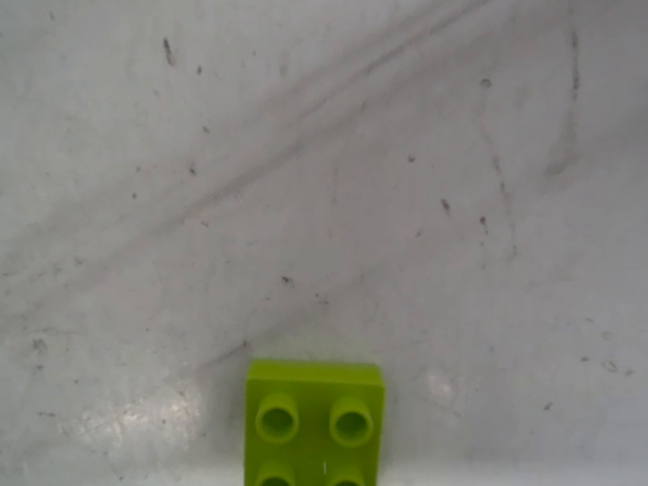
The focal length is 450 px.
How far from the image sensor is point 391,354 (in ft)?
0.35

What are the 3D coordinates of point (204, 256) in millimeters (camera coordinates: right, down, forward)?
(-28, 3, 104)

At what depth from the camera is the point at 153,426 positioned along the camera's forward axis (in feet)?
0.36

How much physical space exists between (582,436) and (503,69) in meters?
0.09

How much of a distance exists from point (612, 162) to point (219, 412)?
0.349ft

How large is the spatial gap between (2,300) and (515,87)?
0.13 metres

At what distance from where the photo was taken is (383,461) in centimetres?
11.1

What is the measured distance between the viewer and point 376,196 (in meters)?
0.10

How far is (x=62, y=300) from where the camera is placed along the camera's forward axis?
0.10 m

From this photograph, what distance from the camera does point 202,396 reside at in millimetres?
108

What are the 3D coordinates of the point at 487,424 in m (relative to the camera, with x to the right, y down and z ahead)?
(0.041, 0.043, 0.110)

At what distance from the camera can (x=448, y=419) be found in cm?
11.0

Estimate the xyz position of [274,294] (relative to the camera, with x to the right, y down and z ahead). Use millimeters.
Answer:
(-12, 12, 105)

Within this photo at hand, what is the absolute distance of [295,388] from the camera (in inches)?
3.95

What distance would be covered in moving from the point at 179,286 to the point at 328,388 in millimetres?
42

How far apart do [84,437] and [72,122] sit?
0.238 feet

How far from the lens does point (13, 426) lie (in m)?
0.11

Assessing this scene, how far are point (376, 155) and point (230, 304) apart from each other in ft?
0.15
